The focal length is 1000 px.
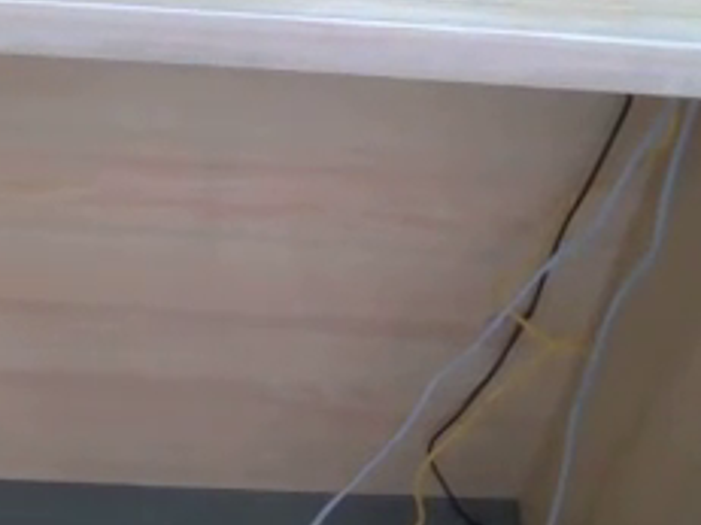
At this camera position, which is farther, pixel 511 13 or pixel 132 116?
pixel 132 116

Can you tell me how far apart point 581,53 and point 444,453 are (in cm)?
94.7

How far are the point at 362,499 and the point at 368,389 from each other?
18.9cm

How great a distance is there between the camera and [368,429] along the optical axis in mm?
1202

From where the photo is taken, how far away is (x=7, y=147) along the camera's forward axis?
915 millimetres

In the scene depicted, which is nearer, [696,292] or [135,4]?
[135,4]

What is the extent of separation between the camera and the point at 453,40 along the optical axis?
1.064ft

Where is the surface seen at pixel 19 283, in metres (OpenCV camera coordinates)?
(-0.350, 0.024, 1.026)

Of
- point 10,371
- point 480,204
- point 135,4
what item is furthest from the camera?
point 10,371

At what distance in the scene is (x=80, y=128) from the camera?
90.5 centimetres

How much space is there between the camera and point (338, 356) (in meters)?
1.113

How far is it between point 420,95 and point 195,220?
0.822 feet

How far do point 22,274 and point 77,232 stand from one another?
0.088 m

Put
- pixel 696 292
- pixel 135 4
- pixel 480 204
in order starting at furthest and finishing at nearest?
pixel 480 204 → pixel 696 292 → pixel 135 4

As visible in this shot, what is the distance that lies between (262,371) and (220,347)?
0.194 feet

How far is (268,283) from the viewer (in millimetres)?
1039

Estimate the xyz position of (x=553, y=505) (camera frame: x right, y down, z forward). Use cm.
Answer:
(23.0, 28.2, 115.2)

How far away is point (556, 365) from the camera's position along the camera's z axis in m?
1.120

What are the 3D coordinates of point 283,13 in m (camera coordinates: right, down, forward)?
(-0.022, -0.077, 0.318)

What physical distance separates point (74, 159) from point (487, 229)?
1.320 ft

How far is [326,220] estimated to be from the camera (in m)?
0.982

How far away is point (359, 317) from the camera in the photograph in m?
1.073
